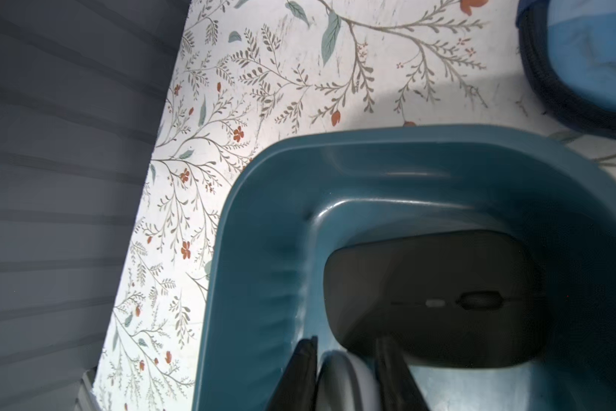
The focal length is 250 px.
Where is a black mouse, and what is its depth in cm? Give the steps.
Location: (448, 292)
Edges: (326, 313), (544, 293)
Size in the image = √((544 - 326)² + (313 - 293)²) = 219 px
Physical size ≈ 10.5 cm
Depth = focal length × physical size / size in the image = 250 × 10.5 / 219 = 12.0 cm
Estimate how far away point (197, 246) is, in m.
0.250
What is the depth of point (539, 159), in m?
0.069
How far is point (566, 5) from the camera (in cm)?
9.7
